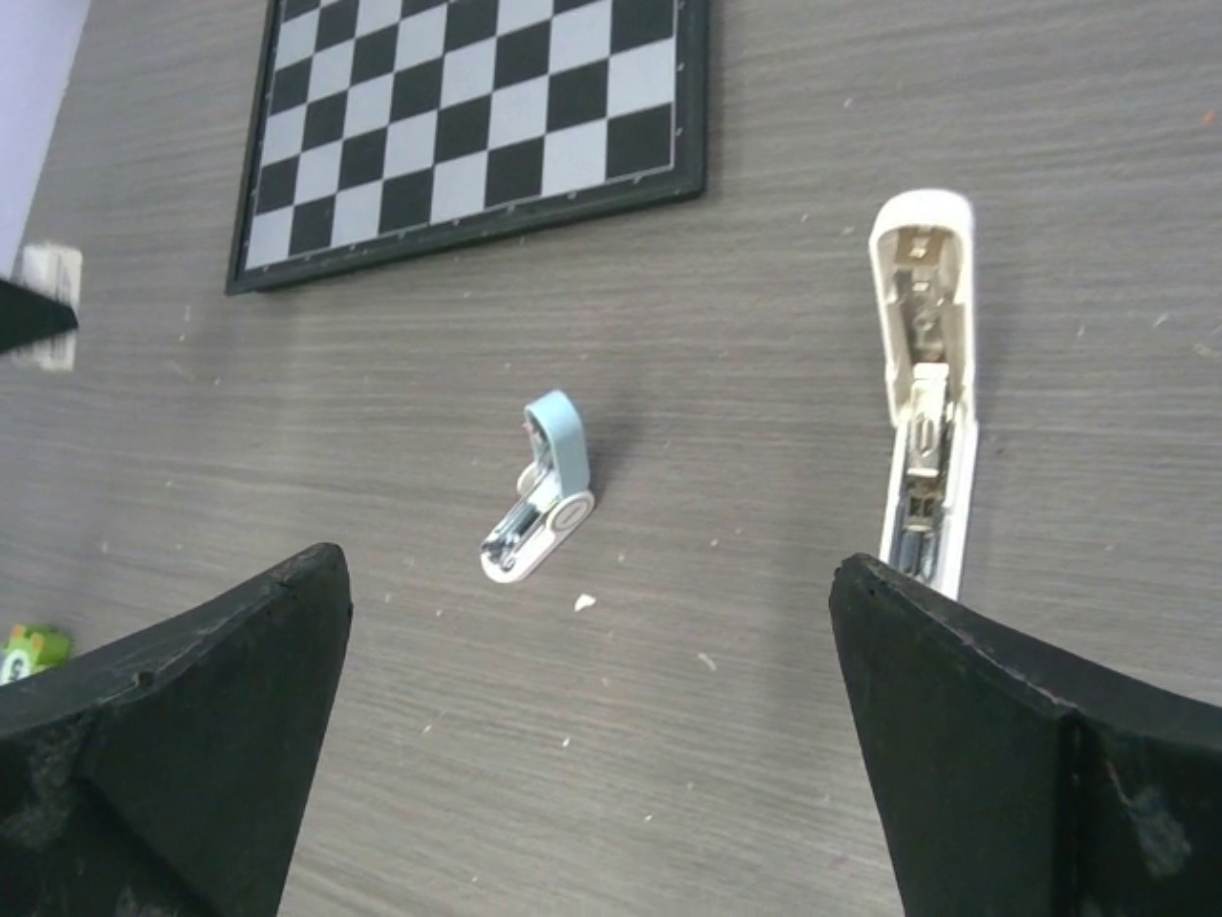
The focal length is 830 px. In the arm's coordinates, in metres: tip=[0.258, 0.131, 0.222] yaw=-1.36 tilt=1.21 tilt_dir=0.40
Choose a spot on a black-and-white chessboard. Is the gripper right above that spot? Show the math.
Black-and-white chessboard: pixel (464, 119)
Going straight down, the gripper lands at: (831, 645)
Offset right in the image ≈ -0.167 m
Offset up in the image ≈ 0.286 m
Image right, in the arm's axes = (cos(yaw), sin(yaw)) = (cos(-1.36), sin(-1.36)) = (0.209, -0.978)
Image up, in the arm's axes = (-sin(yaw), cos(yaw)) = (0.978, 0.209)
Move = offset right × image right + offset up × image up = -0.167 × (0.209, -0.978) + 0.286 × (0.978, 0.209) = (0.245, 0.223) m
Goal = tip + move = (0.258, 0.131) + (0.245, 0.223) = (0.503, 0.354) m
Distance to move = √(0.245² + 0.223²) = 0.331 m
Lined up (within 0.02 m)? 0.331 ≥ 0.02, so no
